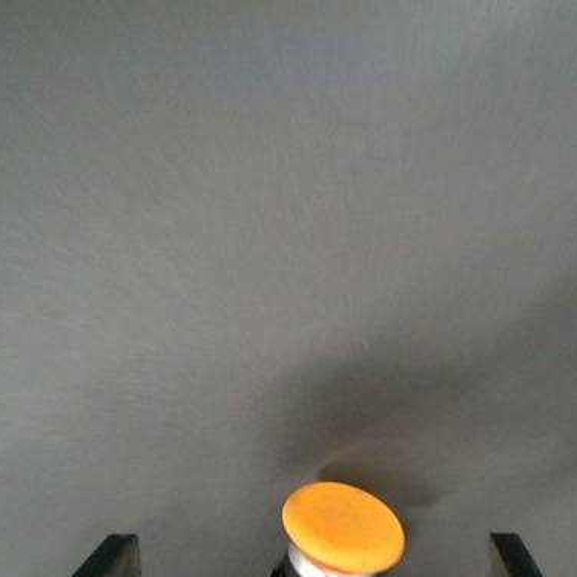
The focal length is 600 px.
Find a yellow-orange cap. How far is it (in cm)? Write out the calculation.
Position in the image: (339, 524)
Edge pixels: (284, 527), (402, 527)
Apparent size = 402 - 284 = 118 px
Real size: about 3.7 cm
Depth = focal length * real size / apparent size = 600 * 3.7 / 118 = 18.8 cm
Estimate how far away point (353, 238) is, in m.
0.182
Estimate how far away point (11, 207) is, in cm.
18.3
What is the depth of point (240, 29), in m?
0.169
